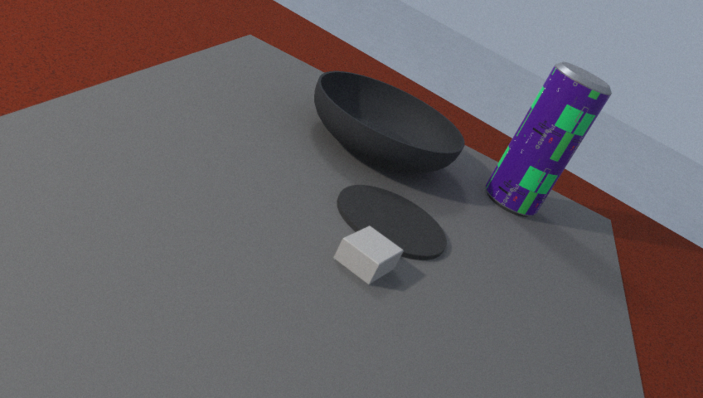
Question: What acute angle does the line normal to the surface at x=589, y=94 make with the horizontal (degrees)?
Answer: Around 0 deg.

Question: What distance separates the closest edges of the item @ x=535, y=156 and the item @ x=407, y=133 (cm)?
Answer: Around 4.1 cm.

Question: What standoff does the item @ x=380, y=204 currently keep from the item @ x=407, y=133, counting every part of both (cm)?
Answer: Around 2.4 cm.

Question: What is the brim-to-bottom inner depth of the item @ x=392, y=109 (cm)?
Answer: Around 3.4 cm.

